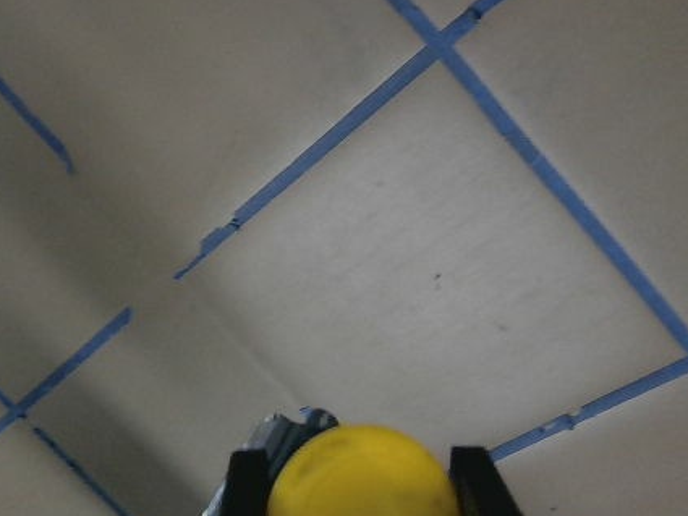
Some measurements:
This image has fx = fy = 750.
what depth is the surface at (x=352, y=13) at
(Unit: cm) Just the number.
41.1

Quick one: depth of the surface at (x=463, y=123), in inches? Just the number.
16.7

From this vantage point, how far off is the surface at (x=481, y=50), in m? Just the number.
0.402

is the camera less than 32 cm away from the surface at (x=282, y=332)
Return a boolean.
False

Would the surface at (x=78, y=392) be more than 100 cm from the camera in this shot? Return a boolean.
False

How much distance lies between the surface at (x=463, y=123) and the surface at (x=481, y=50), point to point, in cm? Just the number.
4.2

